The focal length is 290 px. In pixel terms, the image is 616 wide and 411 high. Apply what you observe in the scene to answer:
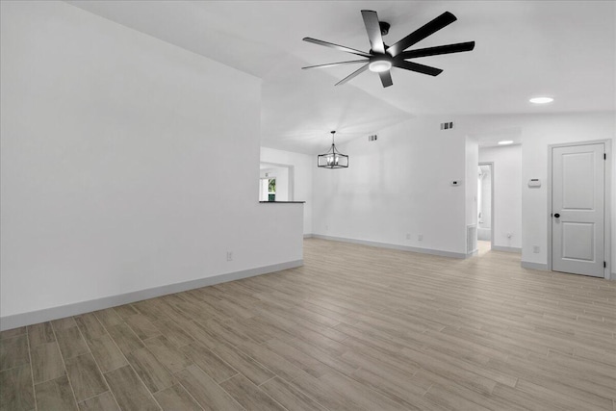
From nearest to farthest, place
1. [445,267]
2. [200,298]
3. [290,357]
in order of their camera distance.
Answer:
[290,357]
[200,298]
[445,267]

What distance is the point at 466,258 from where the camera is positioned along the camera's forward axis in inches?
237

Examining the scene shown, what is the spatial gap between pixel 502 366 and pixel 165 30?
449 centimetres

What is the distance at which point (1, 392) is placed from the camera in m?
1.69

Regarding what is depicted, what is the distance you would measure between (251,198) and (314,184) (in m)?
5.30

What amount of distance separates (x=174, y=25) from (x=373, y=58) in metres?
2.23

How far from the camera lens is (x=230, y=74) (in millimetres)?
4098

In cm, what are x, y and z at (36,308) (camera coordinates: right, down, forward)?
(-250, 95, 265)

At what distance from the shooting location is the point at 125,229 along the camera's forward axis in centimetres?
318

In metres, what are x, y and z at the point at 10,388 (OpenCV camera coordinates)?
(-1.79, 1.10, 1.73)

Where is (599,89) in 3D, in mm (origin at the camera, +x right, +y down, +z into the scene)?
(3659, -1464, 3611)

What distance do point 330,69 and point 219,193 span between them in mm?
2513

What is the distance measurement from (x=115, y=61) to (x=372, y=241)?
6494 mm

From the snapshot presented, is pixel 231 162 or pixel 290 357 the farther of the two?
pixel 231 162

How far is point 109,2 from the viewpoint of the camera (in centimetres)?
283

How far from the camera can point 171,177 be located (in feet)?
11.6

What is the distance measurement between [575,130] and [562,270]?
2358 mm

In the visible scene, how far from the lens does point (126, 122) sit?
3193mm

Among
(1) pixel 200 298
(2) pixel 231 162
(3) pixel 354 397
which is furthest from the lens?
(2) pixel 231 162

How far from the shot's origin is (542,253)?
16.7ft

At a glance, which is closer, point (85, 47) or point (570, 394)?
point (570, 394)

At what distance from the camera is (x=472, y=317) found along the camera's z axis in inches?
114
